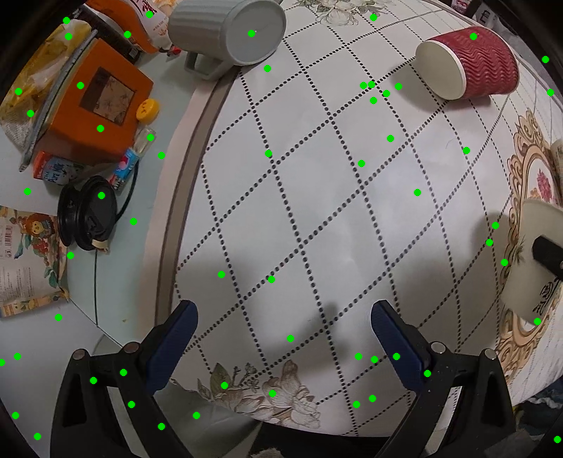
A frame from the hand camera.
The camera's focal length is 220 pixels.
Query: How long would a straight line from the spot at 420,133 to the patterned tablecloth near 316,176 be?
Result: Roughly 10.4 cm.
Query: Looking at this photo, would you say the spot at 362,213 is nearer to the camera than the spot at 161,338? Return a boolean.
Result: False
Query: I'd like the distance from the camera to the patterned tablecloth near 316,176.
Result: Roughly 15.6 cm.
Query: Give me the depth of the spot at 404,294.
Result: Roughly 14.4 cm.
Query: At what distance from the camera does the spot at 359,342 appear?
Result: Roughly 14.9 cm.
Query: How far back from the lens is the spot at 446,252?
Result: Roughly 13.9 cm.
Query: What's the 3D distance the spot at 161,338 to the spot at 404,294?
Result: Roughly 16.0 cm.
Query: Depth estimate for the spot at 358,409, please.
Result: Roughly 14.6 cm.
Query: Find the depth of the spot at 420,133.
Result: Roughly 14.2 cm.
